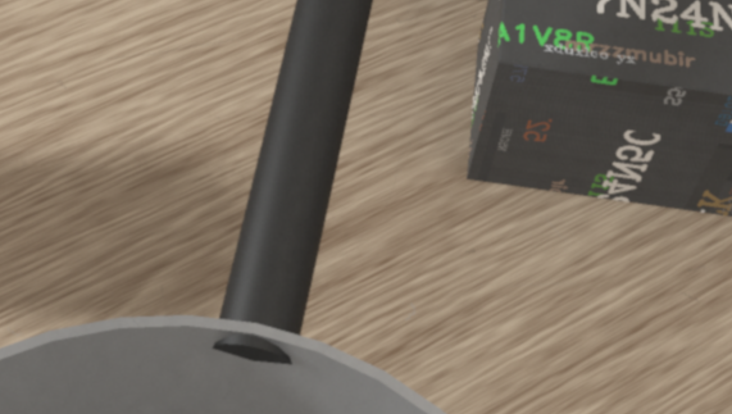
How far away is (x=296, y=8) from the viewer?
0.380 metres

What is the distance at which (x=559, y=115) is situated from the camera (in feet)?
1.531

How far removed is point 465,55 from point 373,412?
0.228 metres

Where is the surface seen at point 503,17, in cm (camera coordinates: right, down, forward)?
(4.7, -6.5, 45.6)

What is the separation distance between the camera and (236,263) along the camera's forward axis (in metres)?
0.349

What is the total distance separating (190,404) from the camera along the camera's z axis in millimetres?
374

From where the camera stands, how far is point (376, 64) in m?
0.533

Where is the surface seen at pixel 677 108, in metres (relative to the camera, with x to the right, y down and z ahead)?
(0.107, -0.034, 0.456)

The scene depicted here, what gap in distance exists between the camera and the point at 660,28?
45.9 centimetres

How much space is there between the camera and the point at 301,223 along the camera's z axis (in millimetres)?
351

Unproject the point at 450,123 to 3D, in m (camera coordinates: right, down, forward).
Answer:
(0.033, -0.033, 0.520)

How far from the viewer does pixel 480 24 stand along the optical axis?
1.801ft

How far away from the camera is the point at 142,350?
0.345 metres
